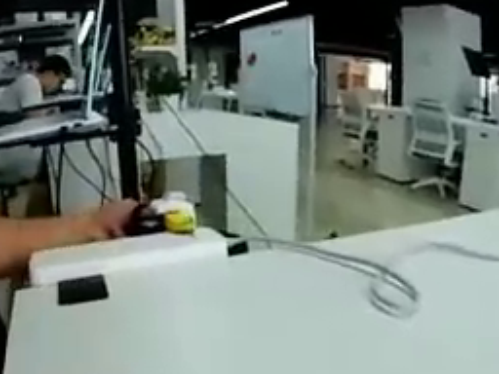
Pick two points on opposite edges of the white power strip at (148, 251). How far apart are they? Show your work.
Actual span ≈ 22.2 cm
Endpoints: (30, 270), (225, 240)
Apparent span = √((225 − 30)² + (270 − 240)²) = 197 px
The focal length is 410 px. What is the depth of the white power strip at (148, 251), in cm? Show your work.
Depth = focal length × actual span ÷ apparent span = 410 × 22.2 ÷ 197 = 46.2 cm
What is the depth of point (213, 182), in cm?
202.9
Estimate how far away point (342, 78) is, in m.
5.073
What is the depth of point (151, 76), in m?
2.985
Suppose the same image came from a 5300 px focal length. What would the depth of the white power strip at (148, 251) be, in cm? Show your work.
Depth = focal length × actual span ÷ apparent span = 5300 × 22.2 ÷ 197 = 597.3 cm
